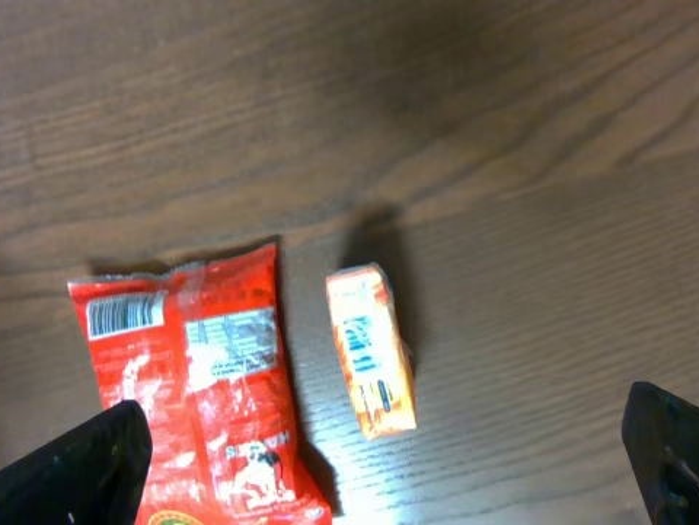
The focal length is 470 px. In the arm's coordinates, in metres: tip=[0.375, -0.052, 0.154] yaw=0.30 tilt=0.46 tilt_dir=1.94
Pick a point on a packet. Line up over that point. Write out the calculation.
Packet: pixel (367, 340)
Spot straight below the gripper: (384, 348)
Error right in the image ~ -0.008 m
Error up in the image ~ 0.002 m
Image right, in the arm's axes = (cos(yaw), sin(yaw)) = (cos(0.30), sin(0.30)) = (0.955, 0.296)
Image up, in the arm's axes = (-sin(yaw), cos(yaw)) = (-0.296, 0.955)
Move = error right * image right + error up * image up = -0.008 * (0.955, 0.296) + 0.002 * (-0.296, 0.955) = (-0.008, 0.000) m
Target = tip + move = (0.375, -0.052) + (-0.008, 0.000) = (0.367, -0.052) m
Distance to move = sqrt((-0.008)**2 + 0.000**2) = 0.008 m
Lined up to begin with (within 0.02 m)? 0.008 < 0.02, so yes
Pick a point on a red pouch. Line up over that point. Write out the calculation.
Red pouch: pixel (179, 327)
Spot straight below the gripper: (384, 348)
Error right in the image ~ -0.101 m
Error up in the image ~ 0.005 m
Image right, in the arm's axes = (cos(yaw), sin(yaw)) = (cos(0.30), sin(0.30)) = (0.955, 0.296)
Image up, in the arm's axes = (-sin(yaw), cos(yaw)) = (-0.296, 0.955)
Move = error right * image right + error up * image up = -0.101 * (0.955, 0.296) + 0.005 * (-0.296, 0.955) = (-0.098, -0.025) m
Target = tip + move = (0.375, -0.052) + (-0.098, -0.025) = (0.277, -0.077) m
Distance to move = sqrt((-0.098)**2 + (-0.025)**2) = 0.101 m
Lined up to begin with (within 0.02 m)? 0.101 >= 0.02, so no
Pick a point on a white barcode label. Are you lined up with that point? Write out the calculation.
White barcode label: pixel (121, 314)
Spot straight below the gripper: (384, 348)
Error right in the image ~ -0.132 m
Error up in the image ~ 0.011 m
Image right, in the arm's axes = (cos(yaw), sin(yaw)) = (cos(0.30), sin(0.30)) = (0.955, 0.296)
Image up, in the arm's axes = (-sin(yaw), cos(yaw)) = (-0.296, 0.955)
Move = error right * image right + error up * image up = -0.132 * (0.955, 0.296) + 0.011 * (-0.296, 0.955) = (-0.129, -0.029) m
Target = tip + move = (0.375, -0.052) + (-0.129, -0.029) = (0.246, -0.081) m
Distance to move = sqrt((-0.129)**2 + (-0.029)**2) = 0.132 m
Lined up (within 0.02 m)? 0.132 >= 0.02, so no
